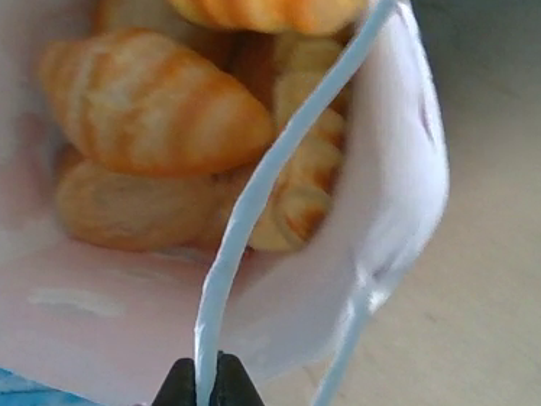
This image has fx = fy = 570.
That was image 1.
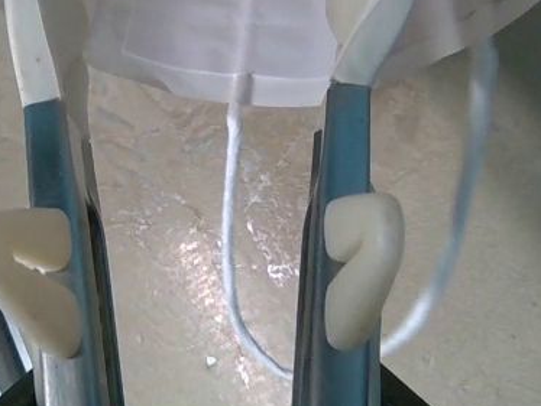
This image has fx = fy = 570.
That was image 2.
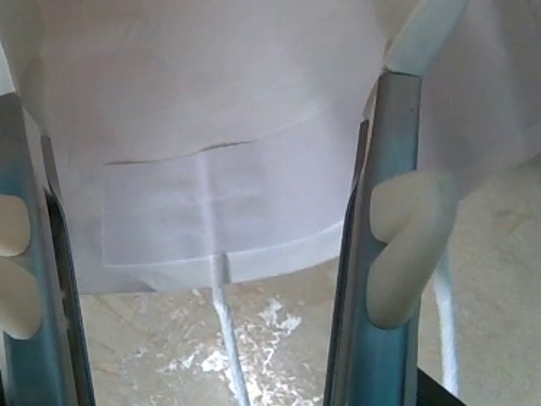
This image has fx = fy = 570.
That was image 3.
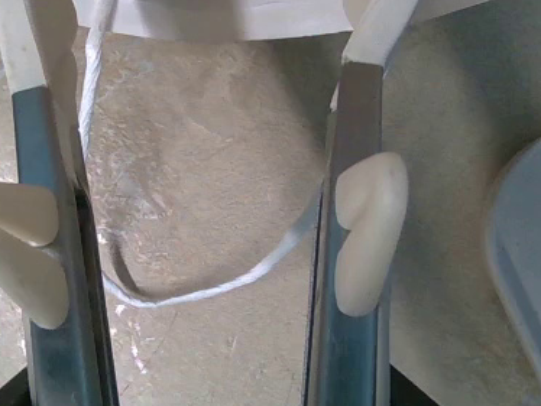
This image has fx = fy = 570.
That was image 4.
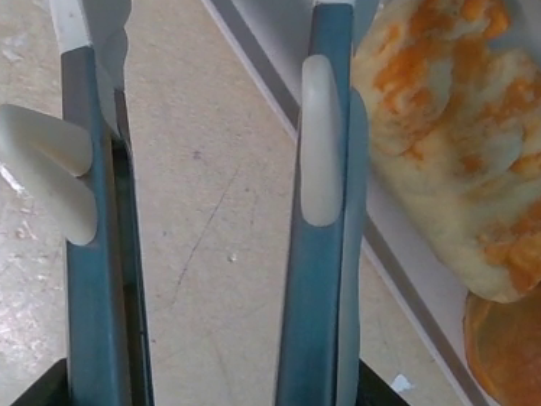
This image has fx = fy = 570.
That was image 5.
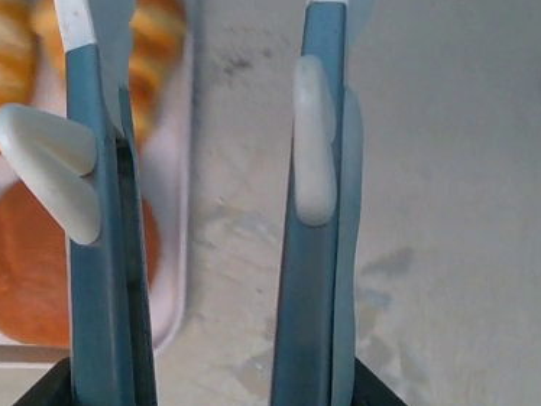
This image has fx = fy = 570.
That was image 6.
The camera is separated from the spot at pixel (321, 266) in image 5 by 8.4 centimetres.
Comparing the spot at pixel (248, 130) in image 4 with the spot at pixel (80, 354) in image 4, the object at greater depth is the spot at pixel (248, 130) in image 4.
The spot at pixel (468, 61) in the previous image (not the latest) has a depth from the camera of 18.0 centimetres.
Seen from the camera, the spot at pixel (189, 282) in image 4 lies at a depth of 19.1 centimetres.
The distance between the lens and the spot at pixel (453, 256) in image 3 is 20.9 centimetres.
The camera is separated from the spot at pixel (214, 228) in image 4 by 19.0 centimetres.
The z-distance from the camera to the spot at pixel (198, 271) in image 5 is 22.4 centimetres.
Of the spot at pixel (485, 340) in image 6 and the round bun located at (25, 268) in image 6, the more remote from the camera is the spot at pixel (485, 340) in image 6.
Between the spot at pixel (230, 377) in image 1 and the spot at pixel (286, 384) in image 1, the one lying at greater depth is the spot at pixel (286, 384) in image 1.
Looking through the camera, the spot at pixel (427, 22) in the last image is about 35.5 centimetres away.
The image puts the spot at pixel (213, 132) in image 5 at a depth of 21.2 centimetres.
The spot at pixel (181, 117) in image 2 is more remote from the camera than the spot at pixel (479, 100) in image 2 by 4.1 centimetres.
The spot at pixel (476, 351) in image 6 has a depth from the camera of 31.3 centimetres.
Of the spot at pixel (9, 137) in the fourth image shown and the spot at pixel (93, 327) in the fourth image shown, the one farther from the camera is the spot at pixel (9, 137) in the fourth image shown.
